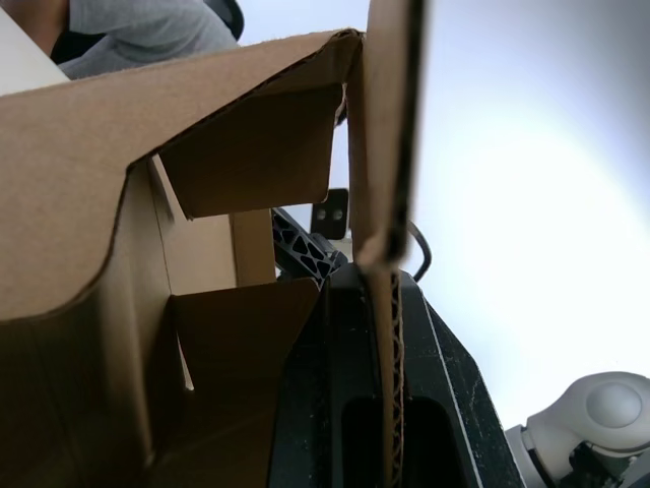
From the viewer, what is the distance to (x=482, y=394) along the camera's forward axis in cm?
6.1

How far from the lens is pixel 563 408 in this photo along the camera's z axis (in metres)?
0.30

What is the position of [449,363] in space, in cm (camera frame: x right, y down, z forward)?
(2.0, 2.0, 6.5)

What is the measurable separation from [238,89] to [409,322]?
46 millimetres

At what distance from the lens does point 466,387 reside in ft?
0.20

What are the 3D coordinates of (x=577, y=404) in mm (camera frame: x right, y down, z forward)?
(190, 122, 297)

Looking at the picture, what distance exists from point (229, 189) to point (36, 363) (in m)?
0.07

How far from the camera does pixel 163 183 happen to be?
12.5 cm

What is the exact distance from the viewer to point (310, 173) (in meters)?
0.12

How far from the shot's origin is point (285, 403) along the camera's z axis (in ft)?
0.20

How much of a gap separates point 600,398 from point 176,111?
0.35 metres

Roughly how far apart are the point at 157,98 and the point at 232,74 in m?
0.01

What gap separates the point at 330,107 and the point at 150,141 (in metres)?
0.06

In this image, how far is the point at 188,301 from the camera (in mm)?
119

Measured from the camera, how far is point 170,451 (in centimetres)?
9.3

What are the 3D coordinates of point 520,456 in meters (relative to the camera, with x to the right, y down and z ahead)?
(0.154, 0.169, 0.311)

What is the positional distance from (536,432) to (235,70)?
14.12 inches

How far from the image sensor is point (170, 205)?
0.418ft
